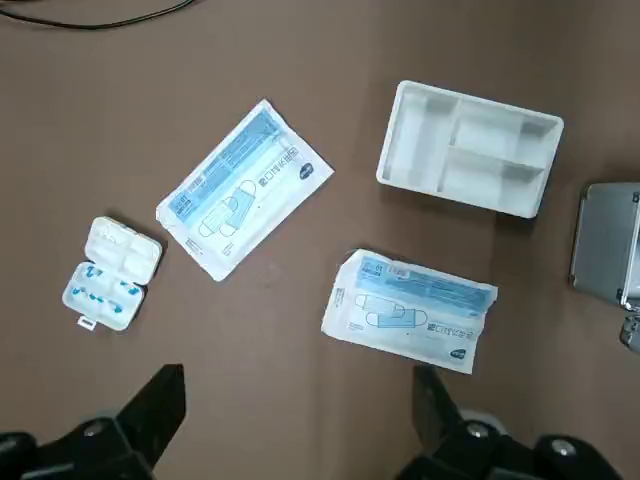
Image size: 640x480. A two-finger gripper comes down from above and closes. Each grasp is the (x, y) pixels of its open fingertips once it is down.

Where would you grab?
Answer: [[472, 119], [479, 95]]

